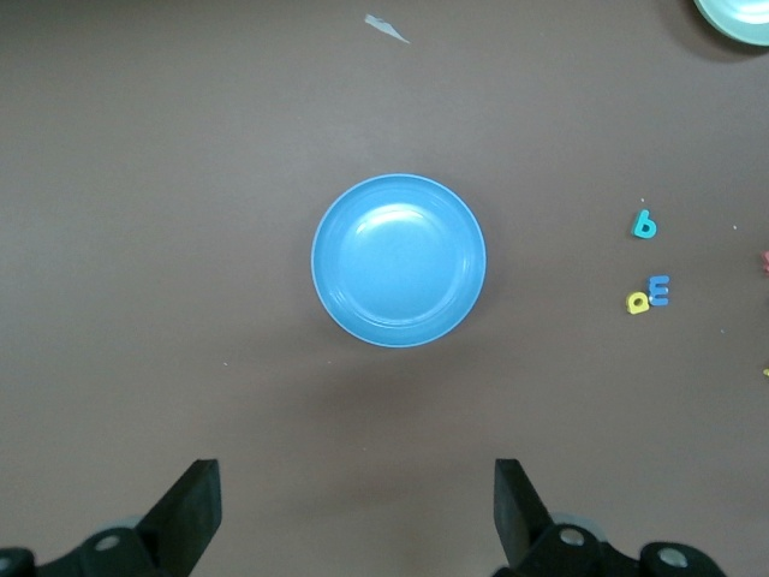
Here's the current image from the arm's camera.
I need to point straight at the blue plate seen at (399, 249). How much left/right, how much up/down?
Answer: right 2.3 cm, up 8.0 cm
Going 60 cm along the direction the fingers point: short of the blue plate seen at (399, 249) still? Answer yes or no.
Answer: no
